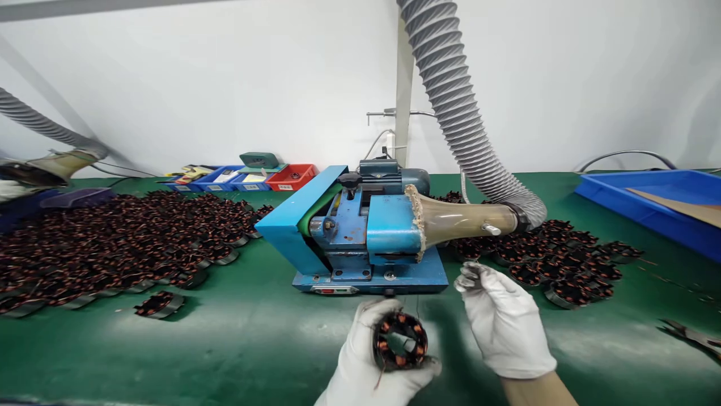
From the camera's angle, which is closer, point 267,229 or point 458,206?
point 267,229

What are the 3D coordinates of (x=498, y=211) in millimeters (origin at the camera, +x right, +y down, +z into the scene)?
(225, 18, 275)

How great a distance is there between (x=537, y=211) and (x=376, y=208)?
264 mm

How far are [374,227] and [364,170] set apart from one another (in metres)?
0.252

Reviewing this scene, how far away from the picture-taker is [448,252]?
42.1 centimetres

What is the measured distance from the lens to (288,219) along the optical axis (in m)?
0.228

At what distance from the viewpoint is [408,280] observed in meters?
0.308

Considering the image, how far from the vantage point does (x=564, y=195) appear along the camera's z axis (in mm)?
565

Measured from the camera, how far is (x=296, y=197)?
0.966 feet

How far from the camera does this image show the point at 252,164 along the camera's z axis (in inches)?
32.57

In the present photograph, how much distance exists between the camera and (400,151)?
630mm

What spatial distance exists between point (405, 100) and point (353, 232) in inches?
20.45

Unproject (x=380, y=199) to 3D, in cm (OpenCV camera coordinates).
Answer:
(3.7, -0.9, 32.4)

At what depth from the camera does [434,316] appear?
0.386m

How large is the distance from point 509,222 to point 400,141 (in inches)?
18.50

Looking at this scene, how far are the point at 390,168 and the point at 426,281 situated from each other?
1.064 ft

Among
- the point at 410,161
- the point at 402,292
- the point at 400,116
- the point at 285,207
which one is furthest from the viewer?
the point at 410,161

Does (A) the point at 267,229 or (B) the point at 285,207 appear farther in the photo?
(B) the point at 285,207

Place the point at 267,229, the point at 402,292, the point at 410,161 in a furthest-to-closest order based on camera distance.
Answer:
1. the point at 410,161
2. the point at 402,292
3. the point at 267,229

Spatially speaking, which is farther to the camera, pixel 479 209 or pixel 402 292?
pixel 402 292

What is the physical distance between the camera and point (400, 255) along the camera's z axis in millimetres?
267

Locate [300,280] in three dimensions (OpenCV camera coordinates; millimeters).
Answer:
(-107, 184, 333)

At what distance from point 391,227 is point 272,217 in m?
0.155
